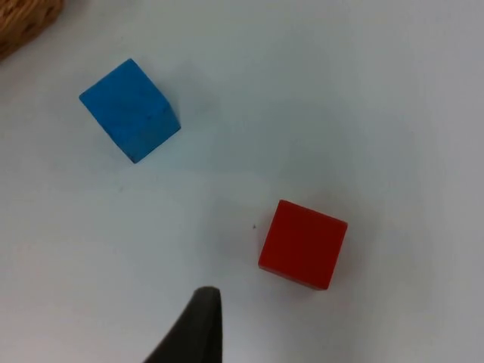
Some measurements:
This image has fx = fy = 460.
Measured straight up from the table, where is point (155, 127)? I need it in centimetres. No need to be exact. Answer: 3 cm
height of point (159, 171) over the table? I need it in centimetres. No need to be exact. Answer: 0 cm
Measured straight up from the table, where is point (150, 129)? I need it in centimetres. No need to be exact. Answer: 4 cm
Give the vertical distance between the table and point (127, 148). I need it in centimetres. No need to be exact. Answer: 3 cm
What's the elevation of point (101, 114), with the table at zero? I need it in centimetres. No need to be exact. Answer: 5 cm
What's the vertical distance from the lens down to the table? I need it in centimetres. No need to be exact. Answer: 36 cm
